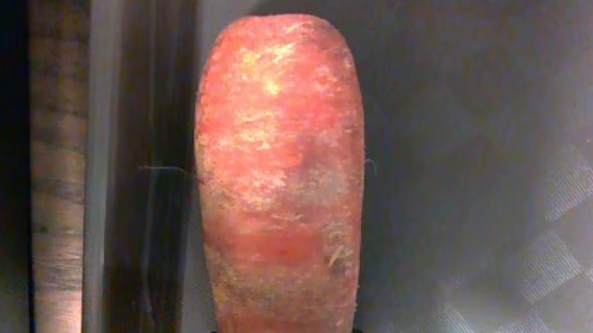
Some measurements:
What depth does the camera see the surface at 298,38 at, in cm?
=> 6.9 cm.
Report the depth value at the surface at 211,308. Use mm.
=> 93 mm.
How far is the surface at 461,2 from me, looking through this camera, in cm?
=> 8.5 cm.
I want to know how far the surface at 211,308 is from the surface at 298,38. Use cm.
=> 5.7 cm.
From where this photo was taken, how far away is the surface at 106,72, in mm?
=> 78 mm.
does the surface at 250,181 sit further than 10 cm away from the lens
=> No.
